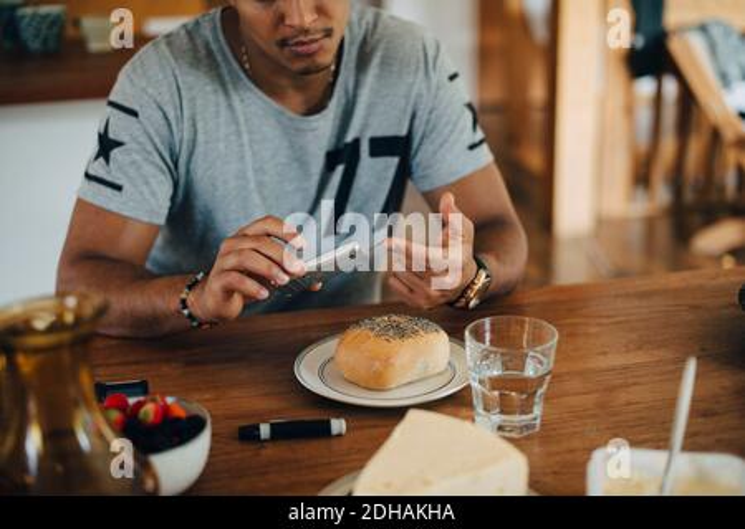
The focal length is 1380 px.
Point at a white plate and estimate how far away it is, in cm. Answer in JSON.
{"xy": [350, 485], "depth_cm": 112.9}
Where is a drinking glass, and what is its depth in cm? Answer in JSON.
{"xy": [510, 372], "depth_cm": 125.5}
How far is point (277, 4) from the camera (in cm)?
160.7
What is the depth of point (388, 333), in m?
1.339
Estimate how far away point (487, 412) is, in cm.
125.0
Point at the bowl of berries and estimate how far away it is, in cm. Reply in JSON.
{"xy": [164, 435], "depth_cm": 112.3}
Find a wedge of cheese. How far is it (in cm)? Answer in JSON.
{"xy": [444, 462], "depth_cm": 108.0}
